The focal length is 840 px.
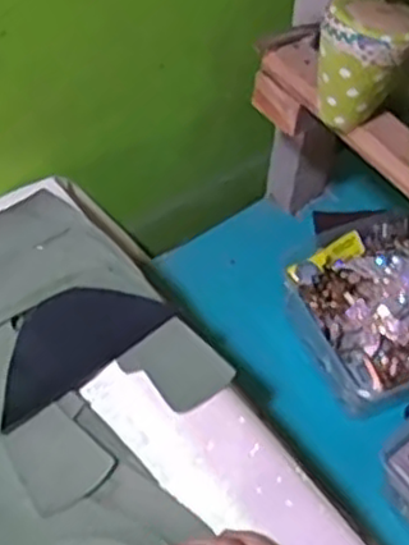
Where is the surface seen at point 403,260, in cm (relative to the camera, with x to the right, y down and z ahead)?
(17.8, -1.1, 74.8)

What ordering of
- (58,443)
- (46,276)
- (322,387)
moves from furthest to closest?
(322,387) → (46,276) → (58,443)

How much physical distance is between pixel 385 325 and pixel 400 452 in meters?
0.109

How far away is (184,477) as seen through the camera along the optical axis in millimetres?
555

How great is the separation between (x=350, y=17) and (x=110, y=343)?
273 millimetres

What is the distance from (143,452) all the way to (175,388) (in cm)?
4.7

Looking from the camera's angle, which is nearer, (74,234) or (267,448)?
(267,448)

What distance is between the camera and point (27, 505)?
533 millimetres

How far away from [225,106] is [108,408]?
34.0cm

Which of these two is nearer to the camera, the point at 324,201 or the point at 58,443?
the point at 58,443

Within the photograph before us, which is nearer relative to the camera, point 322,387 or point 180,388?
point 180,388

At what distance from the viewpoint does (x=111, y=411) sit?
1.900 ft

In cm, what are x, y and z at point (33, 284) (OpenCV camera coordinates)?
(-12.4, 0.8, 62.1)

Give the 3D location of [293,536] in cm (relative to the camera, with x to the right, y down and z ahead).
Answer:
(5.6, 16.4, 53.2)

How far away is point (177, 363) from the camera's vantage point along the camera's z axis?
0.587 meters

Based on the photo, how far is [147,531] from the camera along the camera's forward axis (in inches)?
21.12

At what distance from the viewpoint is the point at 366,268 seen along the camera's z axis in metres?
0.738

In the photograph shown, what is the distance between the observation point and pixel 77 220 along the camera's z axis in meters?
0.647

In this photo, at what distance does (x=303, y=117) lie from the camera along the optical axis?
642mm

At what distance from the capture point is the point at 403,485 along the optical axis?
653 millimetres

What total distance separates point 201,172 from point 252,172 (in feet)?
0.178

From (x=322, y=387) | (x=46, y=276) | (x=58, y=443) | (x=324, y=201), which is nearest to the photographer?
(x=58, y=443)
